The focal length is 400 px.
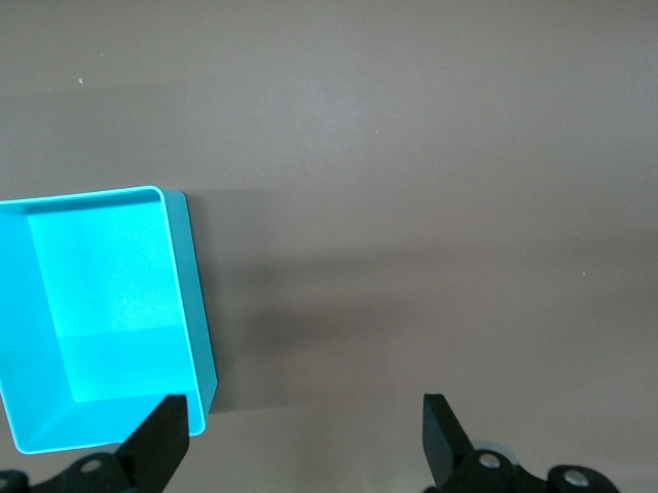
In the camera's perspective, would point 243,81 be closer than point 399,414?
Yes

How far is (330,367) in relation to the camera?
607 millimetres

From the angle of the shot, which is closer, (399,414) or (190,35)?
(190,35)

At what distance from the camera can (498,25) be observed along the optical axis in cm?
51.8

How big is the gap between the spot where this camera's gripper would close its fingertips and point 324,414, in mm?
498

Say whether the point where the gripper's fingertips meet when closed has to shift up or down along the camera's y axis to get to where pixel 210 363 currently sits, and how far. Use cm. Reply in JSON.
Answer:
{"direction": "down", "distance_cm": 10.1}

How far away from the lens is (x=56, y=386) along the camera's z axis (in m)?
0.577

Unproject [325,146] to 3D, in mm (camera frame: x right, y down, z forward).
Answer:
(-9, -143, 543)

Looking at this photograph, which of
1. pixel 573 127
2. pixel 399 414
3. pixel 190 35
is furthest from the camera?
pixel 399 414

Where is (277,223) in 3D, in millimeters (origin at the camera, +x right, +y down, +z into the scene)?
(-78, -39, 562)

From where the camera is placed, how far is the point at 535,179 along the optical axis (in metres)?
0.558

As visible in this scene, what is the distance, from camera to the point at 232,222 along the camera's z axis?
0.560m

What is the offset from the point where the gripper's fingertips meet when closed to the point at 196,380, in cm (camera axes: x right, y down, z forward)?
(-16.1, 10.2, 33.9)

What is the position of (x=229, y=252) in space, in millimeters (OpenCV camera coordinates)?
(-146, 2, 568)

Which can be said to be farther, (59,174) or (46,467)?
(46,467)

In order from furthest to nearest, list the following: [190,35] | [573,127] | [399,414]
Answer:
[399,414], [573,127], [190,35]

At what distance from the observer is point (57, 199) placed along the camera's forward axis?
45.7cm

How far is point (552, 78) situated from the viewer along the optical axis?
1.747 ft

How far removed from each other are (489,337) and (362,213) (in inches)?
10.78

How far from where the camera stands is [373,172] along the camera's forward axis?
0.551 metres

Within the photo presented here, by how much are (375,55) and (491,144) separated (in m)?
0.198

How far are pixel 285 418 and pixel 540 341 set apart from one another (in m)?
0.412

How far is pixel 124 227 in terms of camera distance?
559mm

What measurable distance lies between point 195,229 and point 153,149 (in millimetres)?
121

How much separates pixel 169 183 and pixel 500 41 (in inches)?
19.04

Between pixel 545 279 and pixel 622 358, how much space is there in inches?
7.42

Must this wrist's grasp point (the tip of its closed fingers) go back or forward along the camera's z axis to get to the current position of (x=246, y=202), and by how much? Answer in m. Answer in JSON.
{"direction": "forward", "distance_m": 0.391}
